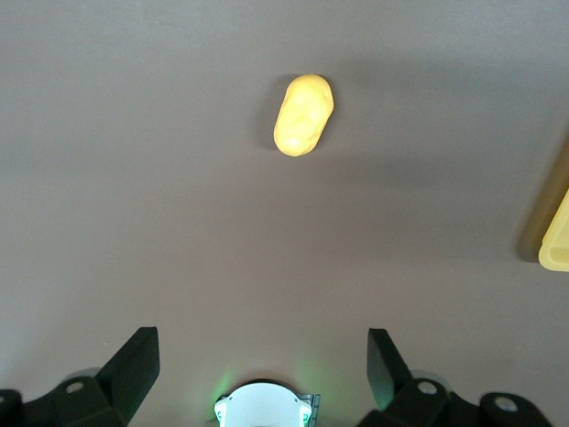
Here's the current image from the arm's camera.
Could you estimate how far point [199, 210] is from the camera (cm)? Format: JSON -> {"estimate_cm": 48.6}
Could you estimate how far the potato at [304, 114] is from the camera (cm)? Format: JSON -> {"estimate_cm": 37.3}
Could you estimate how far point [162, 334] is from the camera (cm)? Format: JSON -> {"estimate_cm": 59.1}
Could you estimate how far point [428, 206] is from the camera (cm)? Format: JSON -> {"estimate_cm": 48.1}
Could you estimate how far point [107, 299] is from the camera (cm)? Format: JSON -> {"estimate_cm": 55.8}
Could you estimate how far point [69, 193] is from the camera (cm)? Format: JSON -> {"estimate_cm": 47.6}
